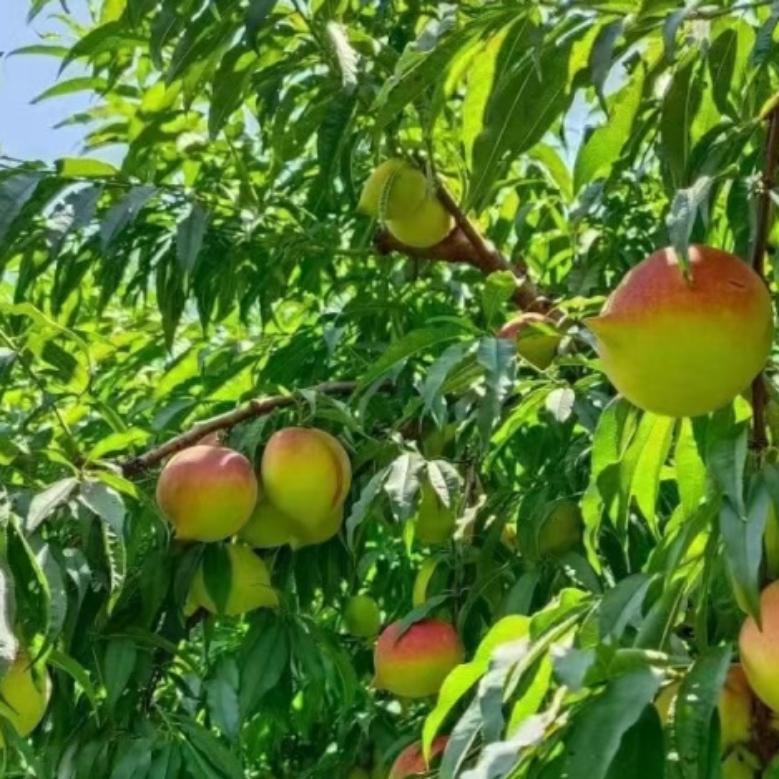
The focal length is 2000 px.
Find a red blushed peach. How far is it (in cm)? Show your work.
Position in the image: (685, 333)
Endpoints: (608, 376), (764, 286)
Size in pixels = sqrt((764 - 608)^2 + (376 - 286)^2) = 180 px
Real size: about 7.4 cm
Depth = focal length * real size / size in pixels = 2000 * 7.4 / 180 = 82.2 cm
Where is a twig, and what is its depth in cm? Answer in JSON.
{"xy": [774, 178], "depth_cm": 84.2}
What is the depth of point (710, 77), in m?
0.919
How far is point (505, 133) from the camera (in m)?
0.968
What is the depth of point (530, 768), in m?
0.793
